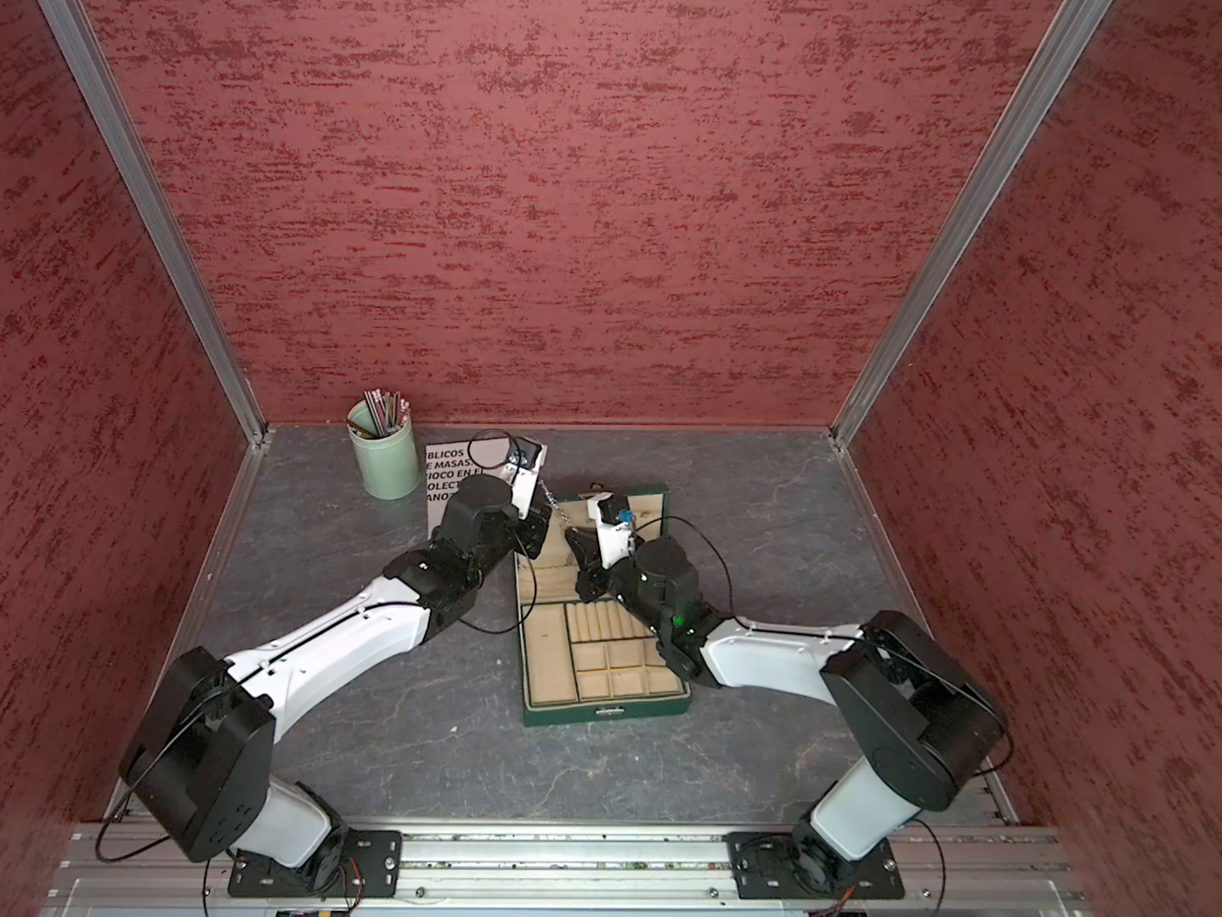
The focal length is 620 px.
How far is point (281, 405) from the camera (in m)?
1.230
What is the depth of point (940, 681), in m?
0.489
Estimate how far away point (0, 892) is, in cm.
66.4
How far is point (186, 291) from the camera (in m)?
1.001
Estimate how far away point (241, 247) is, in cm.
97.4
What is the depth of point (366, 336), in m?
1.097
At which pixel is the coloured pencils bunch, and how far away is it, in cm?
(386, 412), 106.3 cm
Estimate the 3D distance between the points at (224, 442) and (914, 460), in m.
1.251
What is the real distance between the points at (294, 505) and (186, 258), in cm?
43.6
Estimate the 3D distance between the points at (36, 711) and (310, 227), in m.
0.737
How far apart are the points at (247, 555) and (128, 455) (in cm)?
25.3
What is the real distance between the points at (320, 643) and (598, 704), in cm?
45.1
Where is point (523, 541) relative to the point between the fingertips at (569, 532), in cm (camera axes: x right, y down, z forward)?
-6.6, 0.1, -13.5
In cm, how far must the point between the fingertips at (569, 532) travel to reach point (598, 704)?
23.6
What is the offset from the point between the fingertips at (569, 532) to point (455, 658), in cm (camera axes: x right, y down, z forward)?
-16.9, 19.3, 4.4
